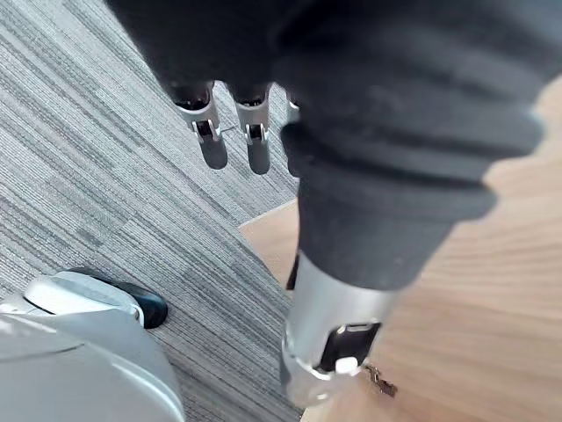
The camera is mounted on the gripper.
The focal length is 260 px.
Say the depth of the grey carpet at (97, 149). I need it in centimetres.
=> 55.0
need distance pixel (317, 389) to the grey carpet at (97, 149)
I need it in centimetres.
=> 64.8
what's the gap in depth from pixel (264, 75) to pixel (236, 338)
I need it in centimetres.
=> 55.9
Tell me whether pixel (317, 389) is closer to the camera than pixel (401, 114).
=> No
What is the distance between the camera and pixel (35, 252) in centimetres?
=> 47.3
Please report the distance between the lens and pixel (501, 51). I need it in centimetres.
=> 3.6
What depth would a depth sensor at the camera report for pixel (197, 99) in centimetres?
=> 10.9
